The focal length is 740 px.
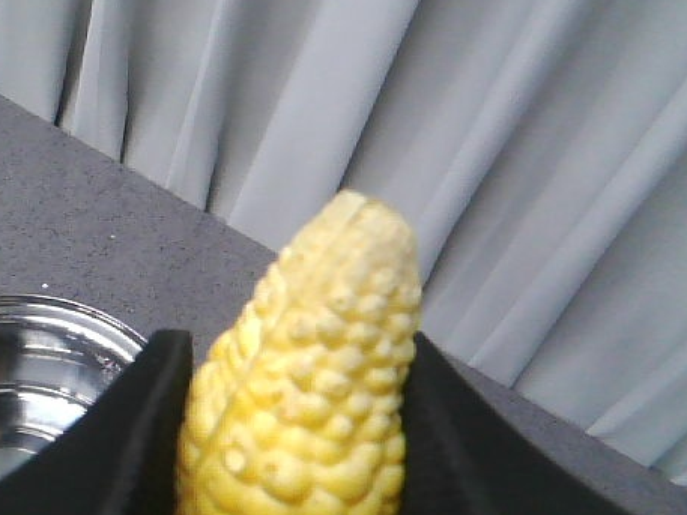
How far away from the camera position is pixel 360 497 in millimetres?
102

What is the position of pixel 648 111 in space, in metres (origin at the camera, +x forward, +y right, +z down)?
(0.593, 0.235, -0.114)

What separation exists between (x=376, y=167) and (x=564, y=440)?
1.058ft

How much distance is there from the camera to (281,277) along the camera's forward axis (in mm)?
112

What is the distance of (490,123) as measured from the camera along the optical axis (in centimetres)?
62.2

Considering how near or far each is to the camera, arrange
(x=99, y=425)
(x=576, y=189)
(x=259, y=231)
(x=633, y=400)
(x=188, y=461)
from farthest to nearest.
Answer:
(x=259, y=231) → (x=633, y=400) → (x=576, y=189) → (x=188, y=461) → (x=99, y=425)

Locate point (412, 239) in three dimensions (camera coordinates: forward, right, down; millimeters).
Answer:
(115, 10, -3)

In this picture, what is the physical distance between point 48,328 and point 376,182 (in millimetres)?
352

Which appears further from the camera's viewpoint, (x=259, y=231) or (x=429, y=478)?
(x=259, y=231)

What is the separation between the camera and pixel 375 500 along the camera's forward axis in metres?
0.103

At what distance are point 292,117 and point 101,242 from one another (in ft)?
0.758

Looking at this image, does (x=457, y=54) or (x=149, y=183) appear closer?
(x=457, y=54)

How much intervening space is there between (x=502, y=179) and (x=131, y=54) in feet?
1.291

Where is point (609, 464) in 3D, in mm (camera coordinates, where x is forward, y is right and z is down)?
(759, 254, 198)

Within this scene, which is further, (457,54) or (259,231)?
(259,231)

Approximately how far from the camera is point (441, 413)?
94mm

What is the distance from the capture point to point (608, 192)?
24.31 inches

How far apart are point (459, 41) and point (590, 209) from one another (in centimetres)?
17.7

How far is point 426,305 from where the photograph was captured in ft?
2.553

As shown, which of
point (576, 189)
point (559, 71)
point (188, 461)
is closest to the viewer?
point (188, 461)

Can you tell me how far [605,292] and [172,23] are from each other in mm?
484

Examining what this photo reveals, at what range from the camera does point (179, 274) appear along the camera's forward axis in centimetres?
74.3

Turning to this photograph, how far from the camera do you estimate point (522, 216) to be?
709mm
